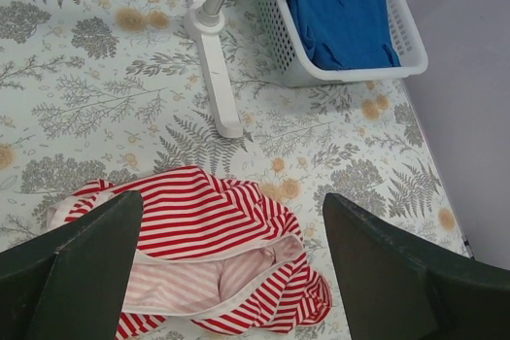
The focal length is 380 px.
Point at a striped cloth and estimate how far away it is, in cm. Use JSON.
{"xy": [220, 263], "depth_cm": 41.7}
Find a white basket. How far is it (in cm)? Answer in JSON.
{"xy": [297, 71], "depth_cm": 54.5}
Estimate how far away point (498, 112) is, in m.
0.645
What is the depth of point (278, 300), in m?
0.422
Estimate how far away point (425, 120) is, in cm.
76.4
